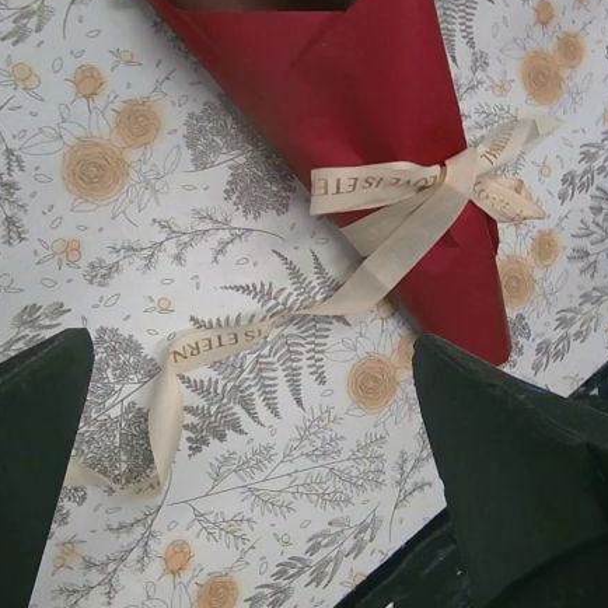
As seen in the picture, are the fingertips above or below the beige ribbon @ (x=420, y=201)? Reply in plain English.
In the picture, the fingertips are below the beige ribbon @ (x=420, y=201).
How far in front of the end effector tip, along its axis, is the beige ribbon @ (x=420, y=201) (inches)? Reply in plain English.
The axial distance from the jaws to the beige ribbon @ (x=420, y=201) is 6.5 inches.
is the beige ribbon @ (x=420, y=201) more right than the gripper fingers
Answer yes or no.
yes
